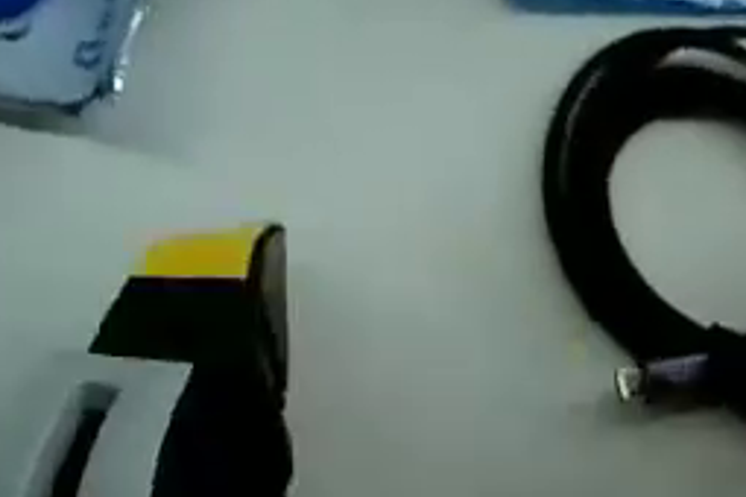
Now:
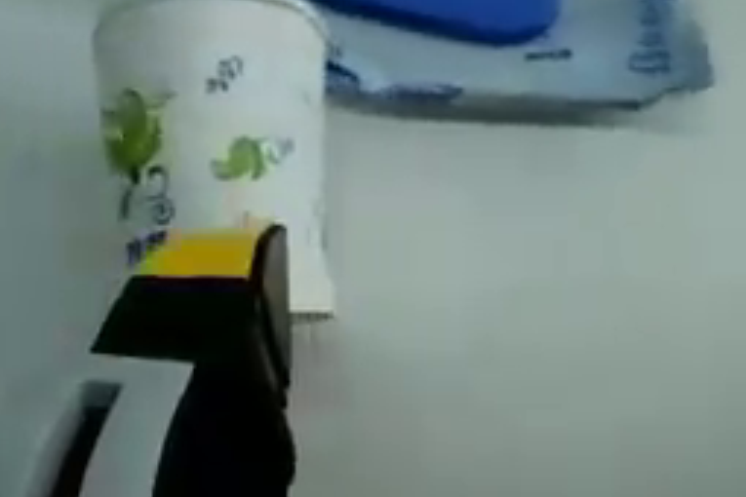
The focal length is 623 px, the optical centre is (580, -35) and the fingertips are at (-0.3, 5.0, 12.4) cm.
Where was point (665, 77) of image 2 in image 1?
[93, 74]
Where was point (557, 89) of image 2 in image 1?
out of view
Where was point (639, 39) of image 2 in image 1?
[97, 19]
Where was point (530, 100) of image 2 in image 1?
out of view
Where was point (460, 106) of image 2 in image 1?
out of view
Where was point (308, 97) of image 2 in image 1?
out of view
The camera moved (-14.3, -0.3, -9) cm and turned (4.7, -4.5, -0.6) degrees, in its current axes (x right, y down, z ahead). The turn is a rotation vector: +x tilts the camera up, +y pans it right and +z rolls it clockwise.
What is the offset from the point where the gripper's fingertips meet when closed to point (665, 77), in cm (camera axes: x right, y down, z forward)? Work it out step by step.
Same point in image 1: (93, 74)
Lens distortion: too large to triangulate
Estimated depth: about 21.7 cm
Right of the camera = (x - centre x) * depth / focal length = (665 - 580) * 21.7 / 623 = 3.0 cm
Down from the camera = (y - centre y) * depth / focal length = (77 - (-35)) * 21.7 / 623 = 3.9 cm
From the fingertips = (right, down, depth) - fingertips = (3.0, 3.9, 21.7) - (-0.3, 5.0, 12.4) = (3.3, -1.1, 9.3) cm
Would closing now pinch that exact spot? no
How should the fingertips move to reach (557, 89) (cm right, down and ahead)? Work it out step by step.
Same point in image 1: out of view, so can't triangulate
Estimated depth: about 21.5 cm
Right of the camera = (x - centre x) * depth / focal length = (557 - 580) * 21.5 / 623 = -0.8 cm
Down from the camera = (y - centre y) * depth / focal length = (89 - (-35)) * 21.5 / 623 = 4.3 cm
From the fingertips = (right, down, depth) - fingertips = (-0.8, 4.3, 21.5) - (-0.3, 5.0, 12.4) = (-0.5, -0.7, 9.1) cm
Would closing now pinch that exact spot? no
